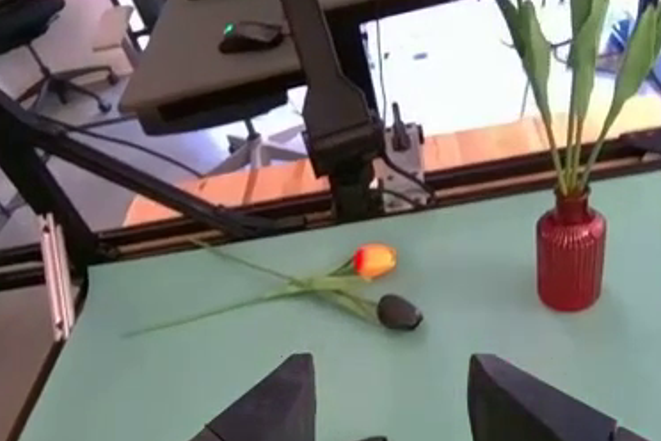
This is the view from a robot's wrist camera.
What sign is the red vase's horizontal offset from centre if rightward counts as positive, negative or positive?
Positive.
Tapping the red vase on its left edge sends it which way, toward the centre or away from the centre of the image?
Away from the centre.
